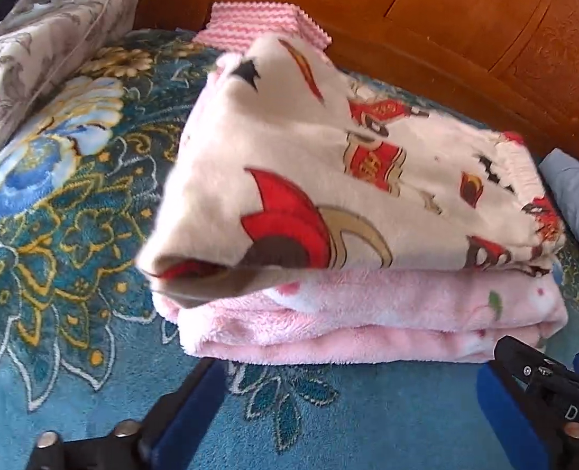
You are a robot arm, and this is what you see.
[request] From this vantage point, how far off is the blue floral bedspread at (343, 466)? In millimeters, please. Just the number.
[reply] 126
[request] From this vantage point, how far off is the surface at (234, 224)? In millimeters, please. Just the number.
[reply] 82
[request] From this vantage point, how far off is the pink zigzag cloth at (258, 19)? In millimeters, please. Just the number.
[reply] 461
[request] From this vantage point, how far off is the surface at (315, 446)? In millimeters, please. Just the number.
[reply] 131
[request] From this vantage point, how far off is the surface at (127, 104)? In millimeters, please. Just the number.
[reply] 268
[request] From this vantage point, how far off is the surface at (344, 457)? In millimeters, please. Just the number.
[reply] 130
